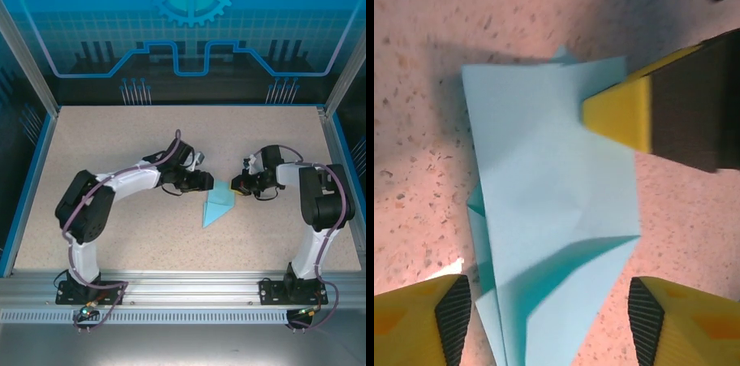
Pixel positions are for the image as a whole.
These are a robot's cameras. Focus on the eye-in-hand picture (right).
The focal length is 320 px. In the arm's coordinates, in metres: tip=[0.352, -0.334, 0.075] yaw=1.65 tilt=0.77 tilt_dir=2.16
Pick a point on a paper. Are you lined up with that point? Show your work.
Paper: at (545, 199)
Spot straight below the gripper: (458, 236)
Gap right in the picture ≈ 0.043 m
Gap up in the picture ≈ 0.013 m
Picture right, in the arm's axes = (cos(yaw), sin(yaw)) = (cos(1.65), sin(1.65)) = (-0.079, 0.997)
Picture up, in the arm's axes = (-sin(yaw), cos(yaw)) = (-0.997, -0.079)
Move = gap right * picture right + gap up * picture up = 0.043 * (-0.079, 0.997) + 0.013 * (-0.997, -0.079) = (-0.016, 0.042) m
Goal = tip + move = (0.352, -0.334) + (-0.016, 0.042) = (0.336, -0.292) m
Length of the move = sqrt((-0.016)^2 + 0.042^2) = 0.045 m
Lined up (within 0.02 m)? 0.045 >= 0.02, so no
